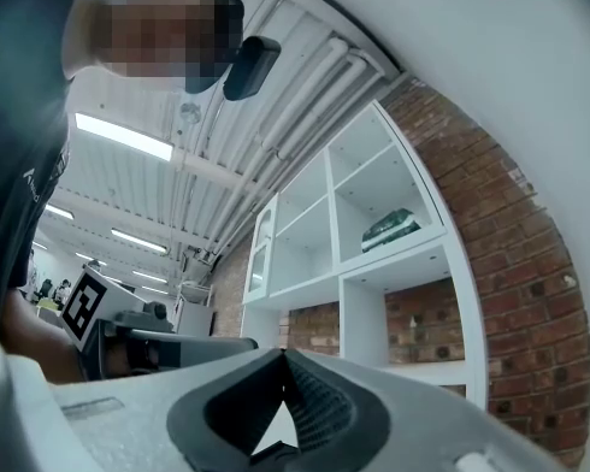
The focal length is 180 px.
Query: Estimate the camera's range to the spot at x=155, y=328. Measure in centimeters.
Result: 13.7cm.
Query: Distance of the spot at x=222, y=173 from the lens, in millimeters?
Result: 2104mm.
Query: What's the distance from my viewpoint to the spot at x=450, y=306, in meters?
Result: 0.455m.
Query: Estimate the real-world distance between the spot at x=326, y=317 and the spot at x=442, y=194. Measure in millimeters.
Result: 766mm.
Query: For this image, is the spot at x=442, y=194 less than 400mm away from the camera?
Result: No.
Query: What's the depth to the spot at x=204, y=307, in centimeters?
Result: 260.5cm.
